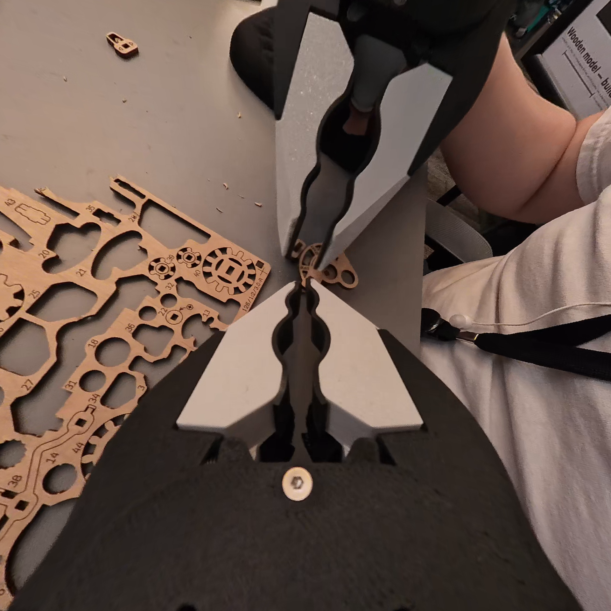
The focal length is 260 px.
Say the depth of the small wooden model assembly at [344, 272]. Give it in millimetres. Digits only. 186
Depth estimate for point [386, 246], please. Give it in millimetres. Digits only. 214
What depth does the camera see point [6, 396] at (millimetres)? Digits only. 99
